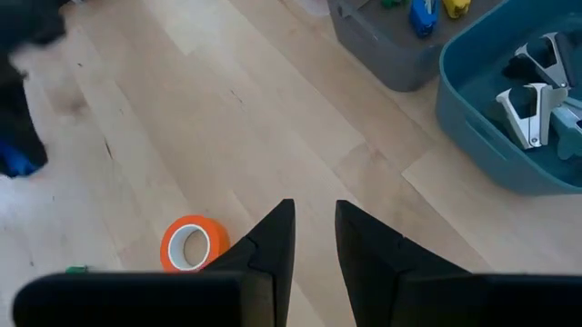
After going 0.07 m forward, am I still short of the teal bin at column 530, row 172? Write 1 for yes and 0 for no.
1
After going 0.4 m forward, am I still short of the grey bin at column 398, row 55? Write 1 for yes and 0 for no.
0
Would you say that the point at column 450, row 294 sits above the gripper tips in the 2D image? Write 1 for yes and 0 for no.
0.
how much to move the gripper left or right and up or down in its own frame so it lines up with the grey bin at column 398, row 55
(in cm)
8.1 cm to the right and 5.3 cm up.
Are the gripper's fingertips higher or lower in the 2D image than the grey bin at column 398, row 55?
Lower.
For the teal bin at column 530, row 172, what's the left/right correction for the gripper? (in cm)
15.0 cm to the right.
